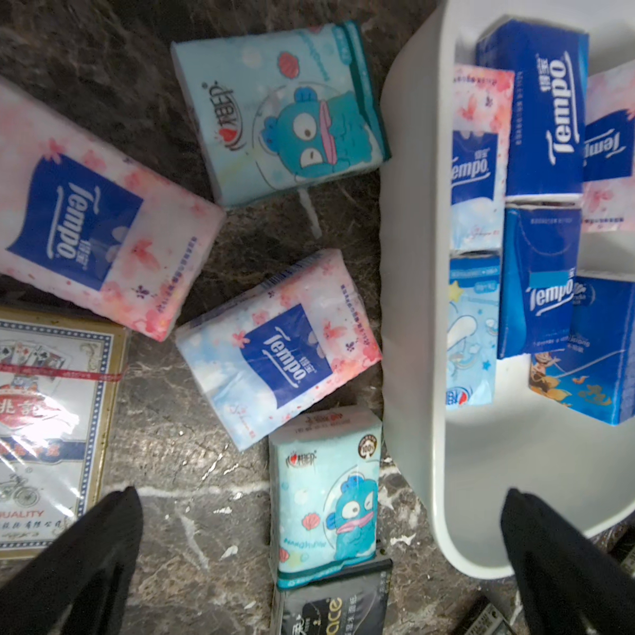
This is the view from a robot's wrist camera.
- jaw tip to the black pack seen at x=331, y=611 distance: 131 millimetres
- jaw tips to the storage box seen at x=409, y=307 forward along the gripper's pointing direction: 69 millimetres
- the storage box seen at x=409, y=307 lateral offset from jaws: right 33 millimetres
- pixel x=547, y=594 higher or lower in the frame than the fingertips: lower
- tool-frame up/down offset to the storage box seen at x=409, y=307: up 22 millimetres
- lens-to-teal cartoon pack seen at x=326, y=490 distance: 162 millimetres
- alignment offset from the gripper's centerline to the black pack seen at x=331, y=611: right 1 millimetre, down 126 millimetres
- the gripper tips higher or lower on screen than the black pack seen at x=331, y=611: higher
